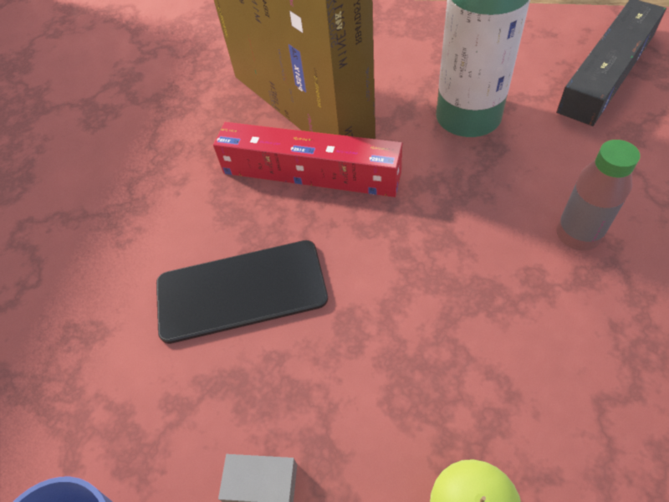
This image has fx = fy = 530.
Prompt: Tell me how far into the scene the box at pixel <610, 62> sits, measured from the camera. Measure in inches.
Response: 23.5 inches

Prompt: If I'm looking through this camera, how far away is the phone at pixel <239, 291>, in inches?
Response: 19.8 inches

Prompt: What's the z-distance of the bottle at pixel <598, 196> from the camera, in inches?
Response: 17.6 inches

